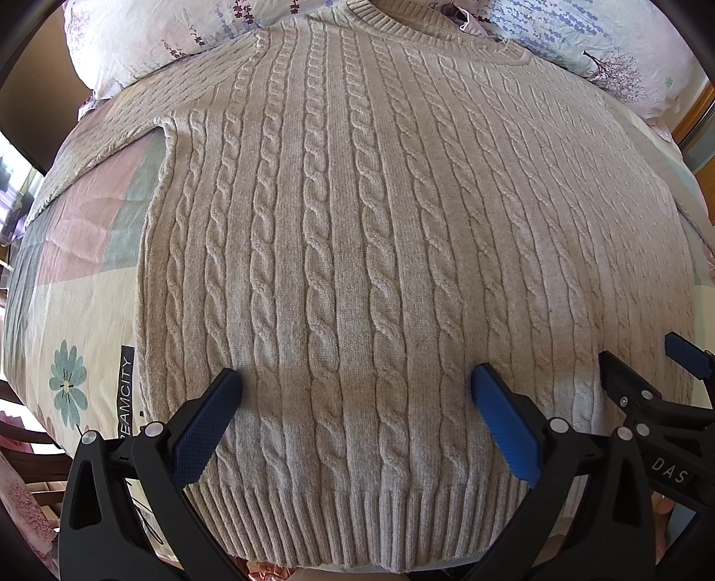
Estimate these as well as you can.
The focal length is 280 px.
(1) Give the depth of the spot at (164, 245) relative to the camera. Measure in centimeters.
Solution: 12.4 cm
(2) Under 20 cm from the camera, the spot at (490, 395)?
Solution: yep
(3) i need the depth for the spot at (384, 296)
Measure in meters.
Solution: 0.113 m
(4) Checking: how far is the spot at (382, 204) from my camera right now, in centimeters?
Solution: 12.2 cm
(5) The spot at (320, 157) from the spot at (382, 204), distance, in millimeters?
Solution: 43 mm
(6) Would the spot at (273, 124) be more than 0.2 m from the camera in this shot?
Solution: nope
